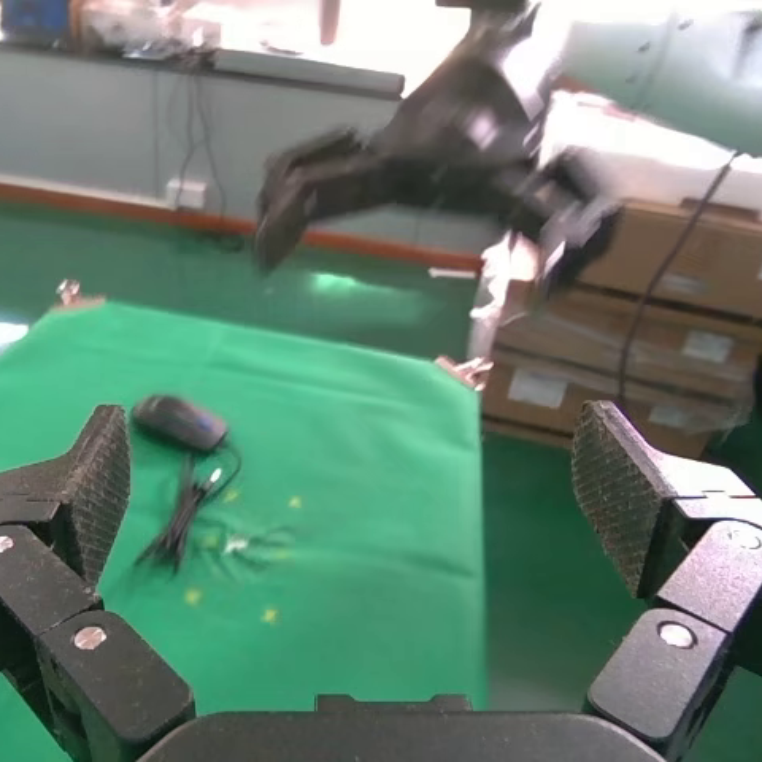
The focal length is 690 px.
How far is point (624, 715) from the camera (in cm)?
7.4
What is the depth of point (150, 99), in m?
2.799
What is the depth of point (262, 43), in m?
2.646
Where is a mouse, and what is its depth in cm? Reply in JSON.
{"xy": [175, 419], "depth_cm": 65.9}
